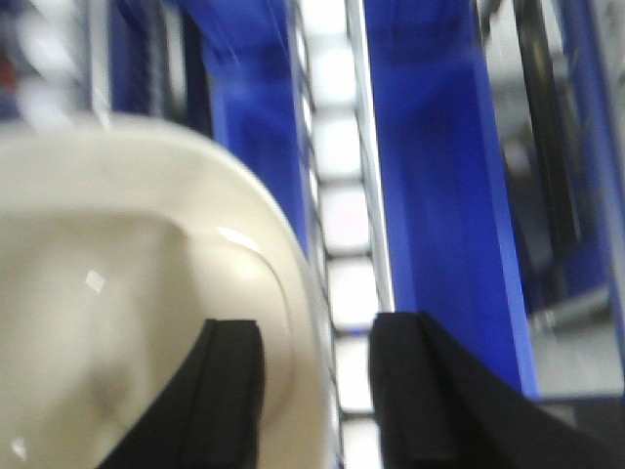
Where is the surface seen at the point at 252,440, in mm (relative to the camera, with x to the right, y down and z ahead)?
(-10, 37, 82)

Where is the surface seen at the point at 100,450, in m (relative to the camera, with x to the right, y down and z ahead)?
(-0.080, 0.088, 0.185)

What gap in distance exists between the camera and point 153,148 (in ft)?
0.49

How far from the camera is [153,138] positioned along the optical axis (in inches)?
5.72

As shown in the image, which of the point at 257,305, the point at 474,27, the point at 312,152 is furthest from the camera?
the point at 474,27

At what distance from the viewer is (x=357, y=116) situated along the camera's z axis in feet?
0.83

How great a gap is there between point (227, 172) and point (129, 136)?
0.100 ft

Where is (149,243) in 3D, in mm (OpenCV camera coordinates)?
(-66, 10, 197)

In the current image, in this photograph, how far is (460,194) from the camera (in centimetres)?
72.7

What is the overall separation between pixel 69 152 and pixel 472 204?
0.65 meters

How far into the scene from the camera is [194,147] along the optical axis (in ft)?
0.48

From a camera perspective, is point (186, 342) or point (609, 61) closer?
point (186, 342)

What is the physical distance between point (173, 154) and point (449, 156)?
25.32 inches

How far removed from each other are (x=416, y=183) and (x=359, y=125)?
53.2cm

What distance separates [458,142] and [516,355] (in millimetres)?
326

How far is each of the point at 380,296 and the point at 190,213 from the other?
0.10m

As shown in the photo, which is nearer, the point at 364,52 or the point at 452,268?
the point at 364,52

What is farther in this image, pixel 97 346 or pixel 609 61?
pixel 609 61

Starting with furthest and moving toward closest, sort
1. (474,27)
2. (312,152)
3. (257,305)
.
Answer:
1. (474,27)
2. (312,152)
3. (257,305)

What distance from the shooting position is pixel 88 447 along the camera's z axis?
182 mm

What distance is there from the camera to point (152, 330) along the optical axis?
19.6cm

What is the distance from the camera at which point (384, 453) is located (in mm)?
91

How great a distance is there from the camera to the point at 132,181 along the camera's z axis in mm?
170
